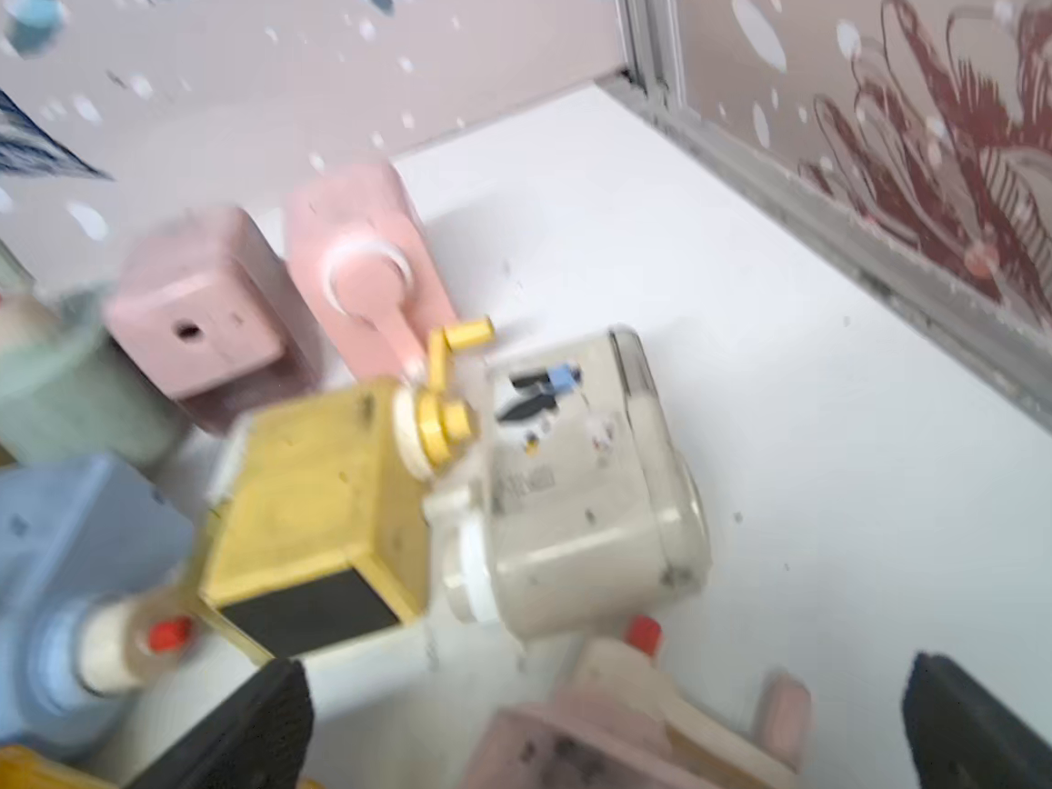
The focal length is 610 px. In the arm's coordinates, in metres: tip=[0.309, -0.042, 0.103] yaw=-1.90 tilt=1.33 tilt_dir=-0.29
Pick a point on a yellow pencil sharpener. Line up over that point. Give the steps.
Yellow pencil sharpener: at (314, 570)
Where the gripper would land: (649, 784)
Error right in the image ~ -0.099 m
Error up in the image ~ 0.057 m
Image right, in the arm's axes = (cos(yaw), sin(yaw)) = (cos(-1.90), sin(-1.90)) = (-0.323, -0.946)
Image up, in the arm's axes = (-sin(yaw), cos(yaw)) = (0.946, -0.323)
Move = error right * image right + error up * image up = -0.099 * (-0.323, -0.946) + 0.057 * (0.946, -0.323) = (0.086, 0.075) m
New position = tip + move = (0.309, -0.042) + (0.086, 0.075) = (0.395, 0.033) m
Distance to move = sqrt(0.086**2 + 0.075**2) = 0.114 m
Already lined up (within 0.02 m)? 0.114 >= 0.02, so no
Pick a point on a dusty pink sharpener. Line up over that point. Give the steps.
Dusty pink sharpener: at (362, 267)
Where the gripper would land: (649, 784)
Error right in the image ~ -0.106 m
Error up in the image ~ 0.164 m
Image right, in the arm's axes = (cos(yaw), sin(yaw)) = (cos(-1.90), sin(-1.90)) = (-0.323, -0.946)
Image up, in the arm's axes = (-sin(yaw), cos(yaw)) = (0.946, -0.323)
Move = error right * image right + error up * image up = -0.106 * (-0.323, -0.946) + 0.164 * (0.946, -0.323) = (0.189, 0.047) m
New position = tip + move = (0.309, -0.042) + (0.189, 0.047) = (0.498, 0.005) m
Distance to move = sqrt(0.189**2 + 0.047**2) = 0.195 m
Already lined up (within 0.02 m)? 0.195 >= 0.02, so no
